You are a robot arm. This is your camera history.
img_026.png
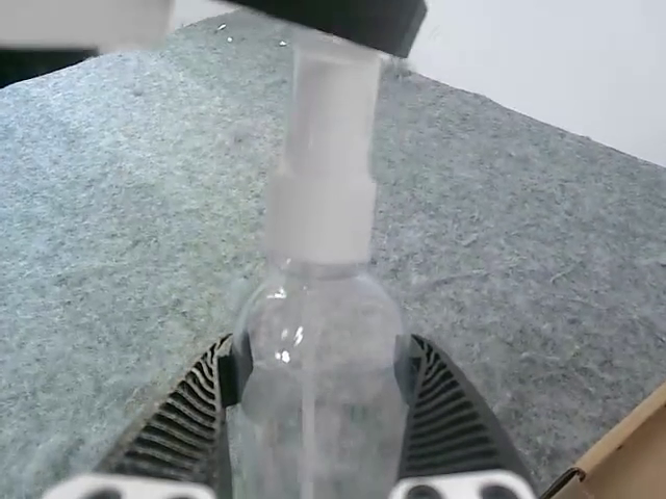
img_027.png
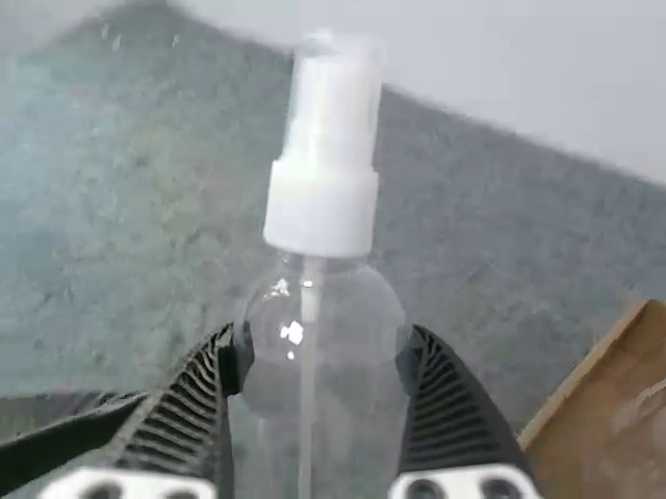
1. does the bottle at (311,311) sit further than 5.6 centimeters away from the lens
Yep.
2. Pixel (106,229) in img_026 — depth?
Approximately 33.2 centimeters.
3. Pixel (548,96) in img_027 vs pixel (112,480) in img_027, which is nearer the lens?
Pixel (112,480) in img_027.
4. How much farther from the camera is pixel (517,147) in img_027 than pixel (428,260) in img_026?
9.3 centimeters.
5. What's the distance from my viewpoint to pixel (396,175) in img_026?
Approximately 36.4 centimeters.
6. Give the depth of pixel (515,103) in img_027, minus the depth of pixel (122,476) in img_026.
32.9 centimeters.
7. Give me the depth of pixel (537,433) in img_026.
Approximately 23.4 centimeters.
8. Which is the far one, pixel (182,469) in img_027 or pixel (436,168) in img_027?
Pixel (436,168) in img_027.
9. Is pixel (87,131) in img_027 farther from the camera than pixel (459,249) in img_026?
Yep.
